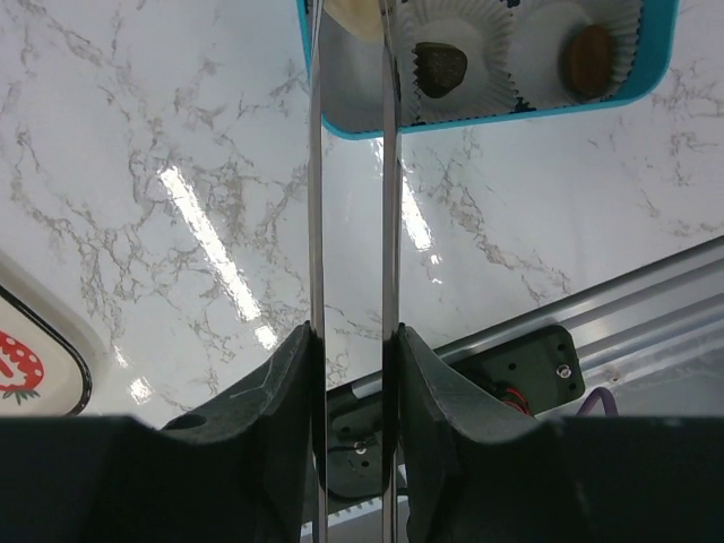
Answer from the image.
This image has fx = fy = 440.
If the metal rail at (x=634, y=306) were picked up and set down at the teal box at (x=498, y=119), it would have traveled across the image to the left.
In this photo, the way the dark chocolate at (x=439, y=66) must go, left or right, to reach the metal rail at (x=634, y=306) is right.
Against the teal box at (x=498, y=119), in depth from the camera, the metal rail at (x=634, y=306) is farther.
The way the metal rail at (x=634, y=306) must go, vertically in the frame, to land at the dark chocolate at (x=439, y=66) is up.
